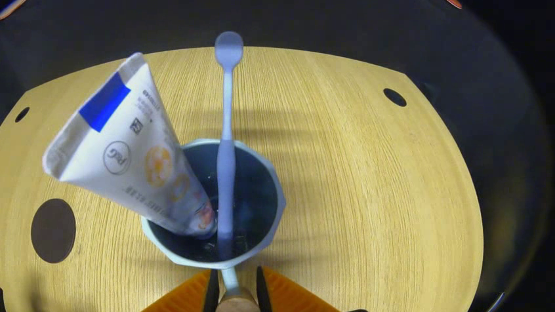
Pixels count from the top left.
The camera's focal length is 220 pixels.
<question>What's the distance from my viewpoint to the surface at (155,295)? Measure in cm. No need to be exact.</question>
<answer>12 centimetres.</answer>
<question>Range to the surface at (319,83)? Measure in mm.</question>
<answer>342 millimetres.</answer>
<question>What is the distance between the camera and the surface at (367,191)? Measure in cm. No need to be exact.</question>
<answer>23 centimetres.</answer>
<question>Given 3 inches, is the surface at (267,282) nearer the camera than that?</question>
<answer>No.</answer>
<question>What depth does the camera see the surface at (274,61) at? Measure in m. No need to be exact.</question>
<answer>0.37 metres.</answer>
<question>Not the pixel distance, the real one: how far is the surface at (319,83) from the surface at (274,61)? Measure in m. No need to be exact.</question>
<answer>0.11 metres.</answer>
